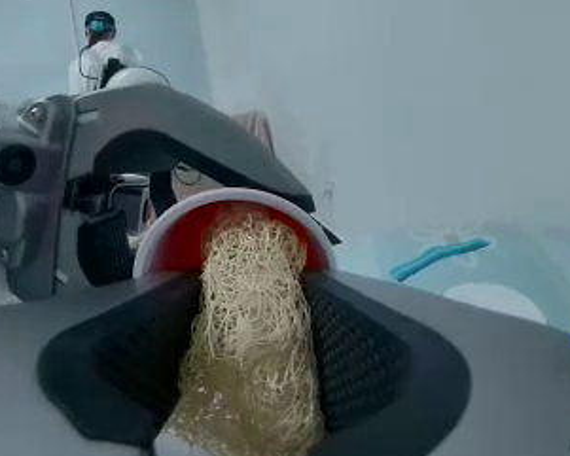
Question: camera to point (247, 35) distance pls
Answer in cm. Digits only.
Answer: 167

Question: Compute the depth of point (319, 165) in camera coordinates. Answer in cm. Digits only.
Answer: 153

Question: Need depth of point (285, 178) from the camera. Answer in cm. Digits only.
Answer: 11

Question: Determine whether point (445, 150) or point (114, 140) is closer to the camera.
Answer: point (114, 140)

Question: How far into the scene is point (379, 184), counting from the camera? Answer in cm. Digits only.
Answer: 115

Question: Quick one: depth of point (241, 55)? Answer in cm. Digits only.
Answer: 190

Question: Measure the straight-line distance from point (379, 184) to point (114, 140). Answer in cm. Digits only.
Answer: 115

